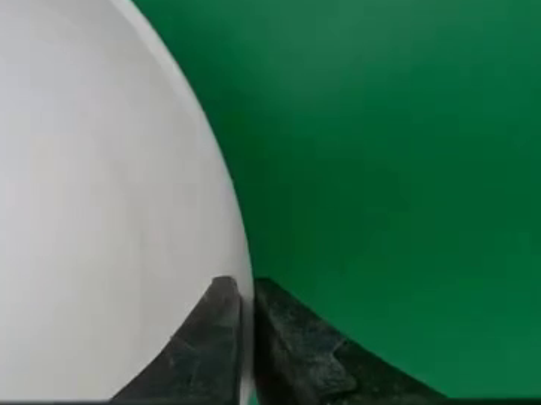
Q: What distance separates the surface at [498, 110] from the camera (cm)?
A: The depth is 13.6 cm.
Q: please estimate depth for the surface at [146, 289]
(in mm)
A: I'd estimate 143 mm.
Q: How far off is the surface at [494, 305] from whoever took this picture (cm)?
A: Looks like 14.5 cm.
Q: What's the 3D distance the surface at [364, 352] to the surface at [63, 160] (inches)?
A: Roughly 4.3 in.
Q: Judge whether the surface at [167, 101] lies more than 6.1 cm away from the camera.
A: yes
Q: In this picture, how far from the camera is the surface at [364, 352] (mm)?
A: 71 mm, roughly.
